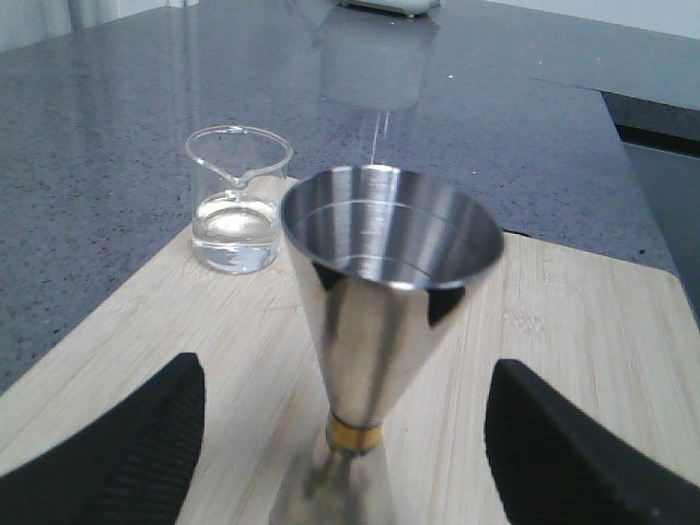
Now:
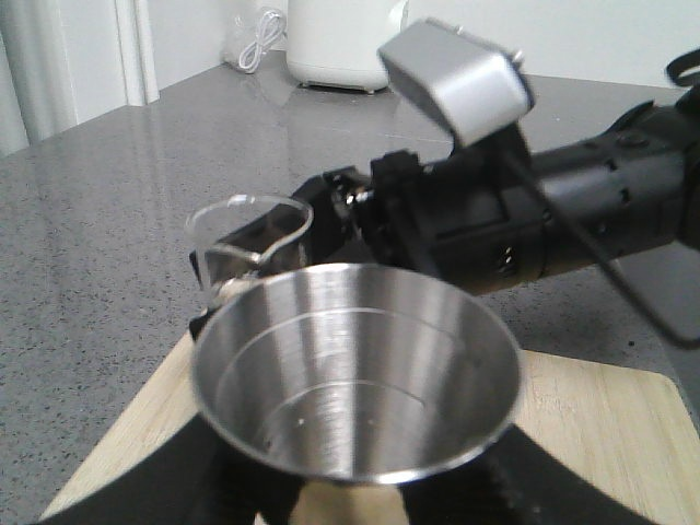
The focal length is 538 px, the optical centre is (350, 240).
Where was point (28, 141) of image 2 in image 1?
[72, 27]
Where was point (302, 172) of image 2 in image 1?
[334, 79]
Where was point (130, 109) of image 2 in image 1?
[170, 10]
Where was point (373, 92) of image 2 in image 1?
[413, 16]
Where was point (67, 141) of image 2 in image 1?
[108, 31]
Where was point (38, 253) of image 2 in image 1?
[83, 121]
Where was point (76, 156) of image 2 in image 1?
[117, 45]
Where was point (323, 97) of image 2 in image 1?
[361, 17]
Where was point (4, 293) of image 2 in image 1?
[52, 150]
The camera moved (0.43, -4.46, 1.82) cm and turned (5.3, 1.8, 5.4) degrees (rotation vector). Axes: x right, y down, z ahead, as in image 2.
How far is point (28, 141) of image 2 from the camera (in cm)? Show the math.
Same point in image 1: (72, 27)
Lens distortion: small
Without the rotation = (72, 27) rotated by (-5.3, -1.8, -5.4) degrees = (42, 107)
Shift in y = 107 - 141 = -34 px
Pixels from centre = 107 - 240 = -133 px
Depth = (focal length × move down - pixels from centre × move ahead) / shift = (538 × (-4.46) - (-133) × 1.82) / (-34) = (-2399.48 - (-242.06)) / (-34) = -2157.42 / (-34) = 63.5 cm
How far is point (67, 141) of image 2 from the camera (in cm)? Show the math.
Same point in image 1: (108, 31)
Lens distortion: small
Without the rotation = (108, 31) rotated by (-5.3, -1.8, -5.4) degrees = (79, 108)
Shift in y = 108 - 141 = -33 px
Pixels from centre = 108 - 240 = -132 px
Depth = (focal length × move down - pixels from centre × move ahead) / shift = (538 × (-4.46) - (-132) × 1.82) / (-33) = (-2399.48 - (-240.24)) / (-33) = -2159.24 / (-33) = 65.4 cm
